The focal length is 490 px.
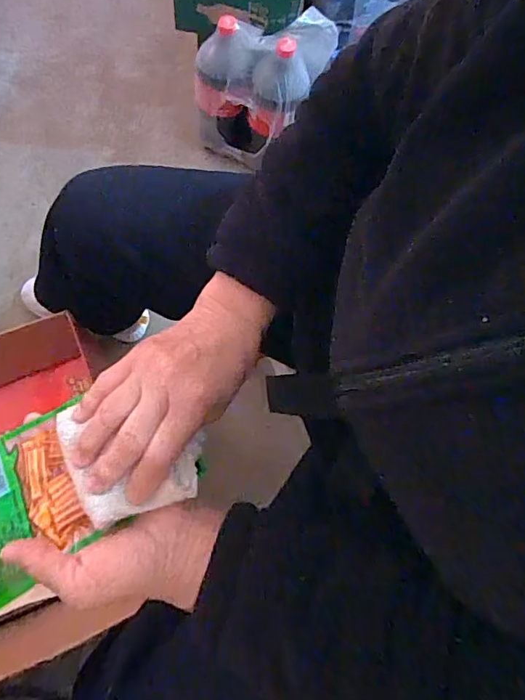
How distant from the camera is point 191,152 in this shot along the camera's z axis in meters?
1.01

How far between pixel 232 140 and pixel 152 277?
0.53m

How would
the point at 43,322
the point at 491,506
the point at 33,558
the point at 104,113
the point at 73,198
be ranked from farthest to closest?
the point at 104,113, the point at 43,322, the point at 73,198, the point at 491,506, the point at 33,558

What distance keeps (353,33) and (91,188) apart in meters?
0.60

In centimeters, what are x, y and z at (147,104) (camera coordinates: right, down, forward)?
(-26.8, -56.6, 101.2)

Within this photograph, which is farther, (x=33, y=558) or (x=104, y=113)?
(x=104, y=113)

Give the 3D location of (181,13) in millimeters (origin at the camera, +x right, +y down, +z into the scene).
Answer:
(-144, -595, 749)

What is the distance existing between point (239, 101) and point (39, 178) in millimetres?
474

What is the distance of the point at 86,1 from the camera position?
1.02m

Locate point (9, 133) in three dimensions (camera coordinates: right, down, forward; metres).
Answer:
(-0.559, -0.474, 0.952)

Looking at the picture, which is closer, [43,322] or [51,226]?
[51,226]

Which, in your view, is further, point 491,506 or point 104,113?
point 104,113

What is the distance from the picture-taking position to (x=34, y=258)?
945 mm

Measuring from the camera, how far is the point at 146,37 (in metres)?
1.03

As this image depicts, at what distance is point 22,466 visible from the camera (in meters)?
0.36

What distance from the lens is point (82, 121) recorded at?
980 millimetres

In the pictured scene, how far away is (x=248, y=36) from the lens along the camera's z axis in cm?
70.8

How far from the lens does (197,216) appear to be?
1.693 ft

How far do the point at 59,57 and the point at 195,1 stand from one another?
470 millimetres

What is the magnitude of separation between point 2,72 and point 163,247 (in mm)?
847

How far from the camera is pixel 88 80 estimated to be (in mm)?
997

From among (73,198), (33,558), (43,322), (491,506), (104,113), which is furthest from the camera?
(104,113)

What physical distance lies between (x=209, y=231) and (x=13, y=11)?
97.9 centimetres
